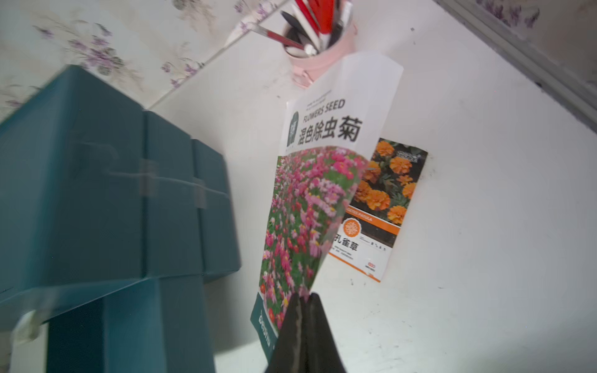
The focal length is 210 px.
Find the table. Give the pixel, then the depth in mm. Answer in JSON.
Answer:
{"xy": [485, 225], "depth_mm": 240}

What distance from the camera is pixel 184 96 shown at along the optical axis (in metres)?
0.510

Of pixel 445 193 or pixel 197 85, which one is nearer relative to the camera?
pixel 445 193

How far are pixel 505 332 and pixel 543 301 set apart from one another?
0.152 feet

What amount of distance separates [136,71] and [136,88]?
0.151ft

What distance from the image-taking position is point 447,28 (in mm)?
325

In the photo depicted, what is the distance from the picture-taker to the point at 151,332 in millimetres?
203

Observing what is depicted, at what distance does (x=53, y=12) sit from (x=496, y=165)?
788 millimetres

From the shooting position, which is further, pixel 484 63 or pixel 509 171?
pixel 484 63

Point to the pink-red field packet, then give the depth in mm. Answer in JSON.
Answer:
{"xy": [306, 209], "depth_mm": 105}

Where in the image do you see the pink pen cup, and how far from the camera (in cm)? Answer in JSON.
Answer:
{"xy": [322, 62], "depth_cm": 25.8}

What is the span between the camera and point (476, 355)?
0.702ft

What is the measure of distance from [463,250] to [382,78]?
24.2cm

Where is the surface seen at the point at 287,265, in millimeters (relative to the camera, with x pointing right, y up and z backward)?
(-6, -41, -114)

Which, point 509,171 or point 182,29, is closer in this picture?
point 509,171

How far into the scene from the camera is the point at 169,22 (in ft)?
1.565

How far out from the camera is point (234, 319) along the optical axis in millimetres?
311

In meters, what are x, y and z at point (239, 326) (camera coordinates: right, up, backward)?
(-0.086, -0.191, -0.305)

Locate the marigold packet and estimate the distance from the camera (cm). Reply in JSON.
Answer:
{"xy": [386, 193], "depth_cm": 28.4}

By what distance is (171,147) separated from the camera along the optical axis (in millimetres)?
288

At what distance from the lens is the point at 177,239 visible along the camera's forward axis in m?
0.242
